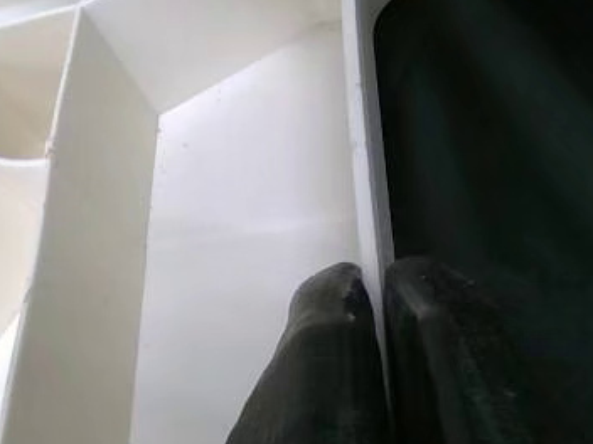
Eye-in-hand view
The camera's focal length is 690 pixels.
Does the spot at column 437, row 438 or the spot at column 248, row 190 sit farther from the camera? I'd go with the spot at column 248, row 190.
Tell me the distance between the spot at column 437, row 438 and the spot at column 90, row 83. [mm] About 124 millimeters, straight-line.
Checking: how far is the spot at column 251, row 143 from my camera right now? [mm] The depth is 164 millimeters.
